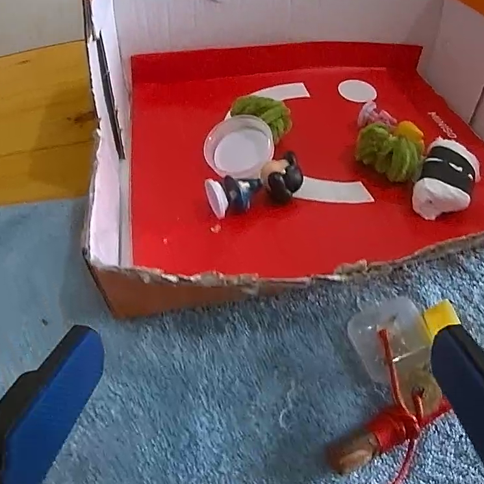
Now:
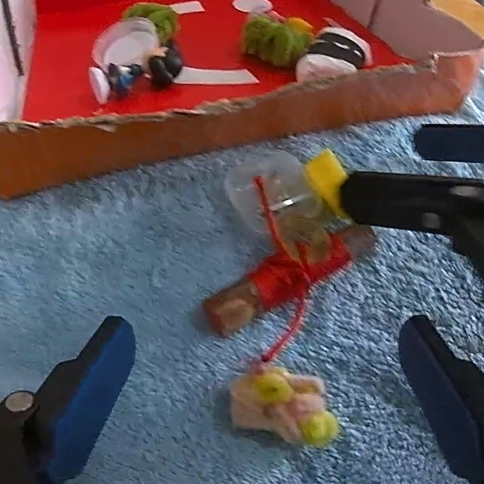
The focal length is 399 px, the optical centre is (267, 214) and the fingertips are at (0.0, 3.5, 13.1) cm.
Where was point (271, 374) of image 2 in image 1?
out of view
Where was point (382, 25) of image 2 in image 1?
out of view
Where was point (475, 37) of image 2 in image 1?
out of view
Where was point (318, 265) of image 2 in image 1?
[428, 416]
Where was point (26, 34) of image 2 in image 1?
[125, 110]
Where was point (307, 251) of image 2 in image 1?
[421, 404]
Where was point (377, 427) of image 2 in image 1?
out of view
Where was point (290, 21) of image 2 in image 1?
[402, 127]
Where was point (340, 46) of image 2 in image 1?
[454, 168]
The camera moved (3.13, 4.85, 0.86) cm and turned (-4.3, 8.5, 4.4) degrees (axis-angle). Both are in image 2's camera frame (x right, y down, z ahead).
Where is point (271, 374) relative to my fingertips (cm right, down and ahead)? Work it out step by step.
In image 1: out of view, so can't triangulate
Depth by eye ≈ 11.5 cm
Right of the camera ≈ 0.1 cm
Down from the camera ≈ 4.9 cm
Offset = (right, down, depth) - fingertips = (0.1, 4.9, 11.5) - (0.0, 3.5, 13.1) = (0.1, 1.4, -1.6) cm
Between the fingers? yes
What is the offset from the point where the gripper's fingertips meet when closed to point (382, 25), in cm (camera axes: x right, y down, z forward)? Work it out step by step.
In image 1: out of view, so can't triangulate
Depth by eye ≈ 29.2 cm
Right of the camera ≈ 9.5 cm
Down from the camera ≈ -15.6 cm
Offset = (right, down, depth) - fingertips = (9.5, -15.6, 29.2) - (0.0, 3.5, 13.1) = (9.5, -19.1, 16.1) cm
Between the fingers? no
